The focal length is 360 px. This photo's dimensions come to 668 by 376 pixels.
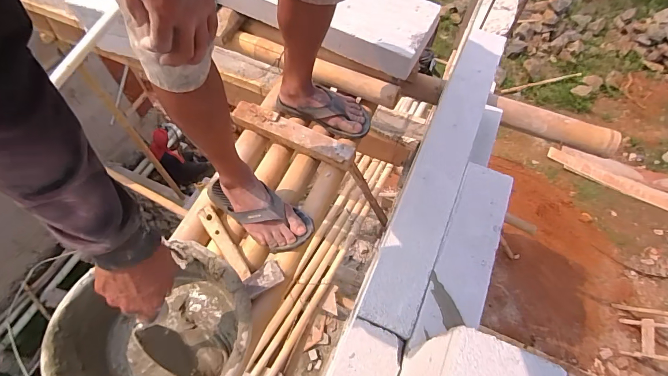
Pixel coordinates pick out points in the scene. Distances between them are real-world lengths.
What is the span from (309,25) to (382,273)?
1.592 ft

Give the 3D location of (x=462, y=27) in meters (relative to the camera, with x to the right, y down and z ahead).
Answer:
(0.639, -0.797, 1.777)

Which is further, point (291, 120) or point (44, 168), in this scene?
point (291, 120)

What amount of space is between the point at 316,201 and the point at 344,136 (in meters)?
0.180

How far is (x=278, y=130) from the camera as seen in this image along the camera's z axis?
2.797 feet

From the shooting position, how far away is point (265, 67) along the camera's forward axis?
1856 mm

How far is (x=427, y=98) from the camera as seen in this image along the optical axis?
1.088 meters

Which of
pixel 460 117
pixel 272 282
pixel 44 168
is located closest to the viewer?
pixel 44 168

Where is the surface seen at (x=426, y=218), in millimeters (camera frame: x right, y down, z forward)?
(133, 44, 516)

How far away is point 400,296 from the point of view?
18.08 inches

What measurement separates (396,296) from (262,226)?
370mm

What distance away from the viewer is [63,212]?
335mm

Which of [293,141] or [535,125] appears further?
[535,125]

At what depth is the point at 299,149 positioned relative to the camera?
851mm

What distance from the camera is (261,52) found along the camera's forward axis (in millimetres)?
947

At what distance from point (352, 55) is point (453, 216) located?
1.640 ft

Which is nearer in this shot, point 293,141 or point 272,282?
point 272,282

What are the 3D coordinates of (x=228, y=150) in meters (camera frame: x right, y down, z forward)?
(-0.199, -0.071, 0.671)

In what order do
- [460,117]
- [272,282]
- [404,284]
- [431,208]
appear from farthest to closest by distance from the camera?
[272,282]
[460,117]
[431,208]
[404,284]

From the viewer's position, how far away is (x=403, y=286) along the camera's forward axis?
46.5cm

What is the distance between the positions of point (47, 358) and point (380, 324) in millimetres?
465

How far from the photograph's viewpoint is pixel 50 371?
49.0 centimetres

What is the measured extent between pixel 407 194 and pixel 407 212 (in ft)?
0.106
